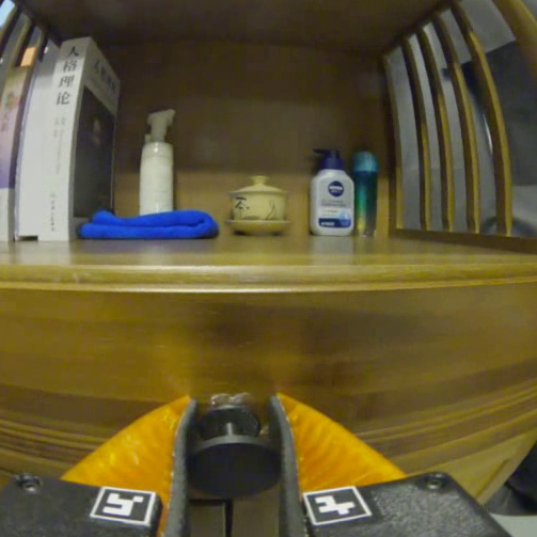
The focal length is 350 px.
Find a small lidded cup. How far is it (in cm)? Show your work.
Pixel: (258, 201)
Endpoints: (232, 204), (286, 204)
Size in pixels = 286 − 232 = 54 px
True size ≈ 6.7 cm
Depth = focal length × true size / size in pixels = 350 × 6.7 / 54 = 43.4 cm
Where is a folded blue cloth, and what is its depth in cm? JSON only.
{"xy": [149, 224], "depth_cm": 33.5}
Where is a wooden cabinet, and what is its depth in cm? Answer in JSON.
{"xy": [219, 356], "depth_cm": 13.3}
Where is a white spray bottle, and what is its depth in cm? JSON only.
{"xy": [156, 169], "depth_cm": 42.1}
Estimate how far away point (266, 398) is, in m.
0.137
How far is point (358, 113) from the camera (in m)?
0.472
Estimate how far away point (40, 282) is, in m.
0.129
